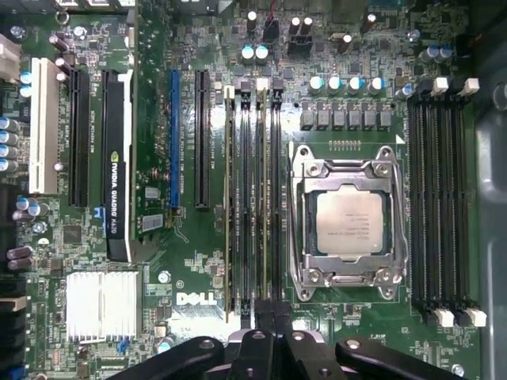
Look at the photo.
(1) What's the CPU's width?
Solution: 4.4 cm
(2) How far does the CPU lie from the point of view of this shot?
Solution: 20.3 cm
